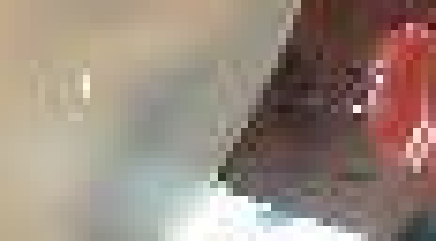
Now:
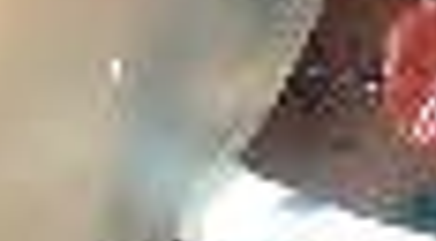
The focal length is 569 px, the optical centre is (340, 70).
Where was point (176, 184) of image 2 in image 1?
[161, 199]
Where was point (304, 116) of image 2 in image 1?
[294, 144]
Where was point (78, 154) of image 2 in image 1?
[56, 166]
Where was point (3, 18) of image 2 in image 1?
out of view
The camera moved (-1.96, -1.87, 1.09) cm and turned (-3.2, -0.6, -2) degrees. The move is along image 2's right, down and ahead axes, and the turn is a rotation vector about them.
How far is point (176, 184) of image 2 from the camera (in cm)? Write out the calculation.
Match in image 1: (161, 199)
Lens distortion: too large to triangulate
Depth by eye ~ 47.6 cm
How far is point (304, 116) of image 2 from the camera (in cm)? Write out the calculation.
Match in image 1: (294, 144)
Lens distortion: small
Corrected for the turn = (294, 144) rotated by (3.2, 0.6, 2) degrees = (298, 110)
Shift in x = 298 - 304 = -6 px, too small to triangulate
Depth by eye ~ 202.1 cm
